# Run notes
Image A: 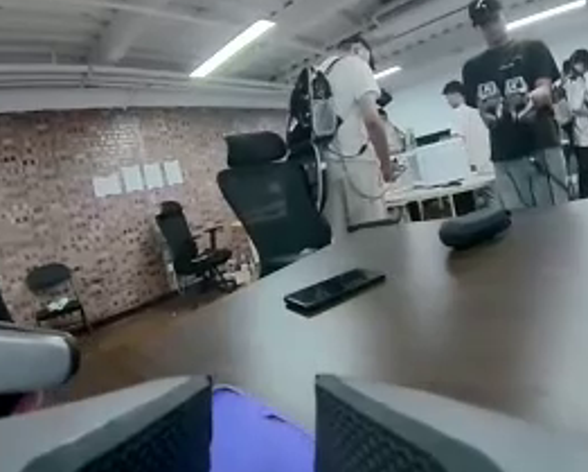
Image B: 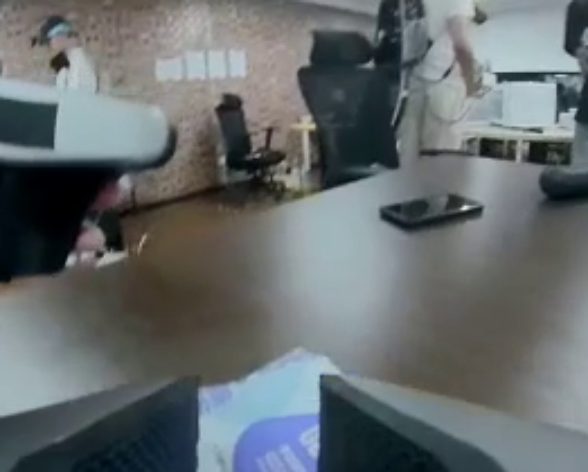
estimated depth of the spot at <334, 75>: 1.32 meters
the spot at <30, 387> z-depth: 0.22 meters
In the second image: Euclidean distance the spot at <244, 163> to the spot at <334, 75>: 2.28 meters
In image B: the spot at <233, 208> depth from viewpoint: 3.42 meters
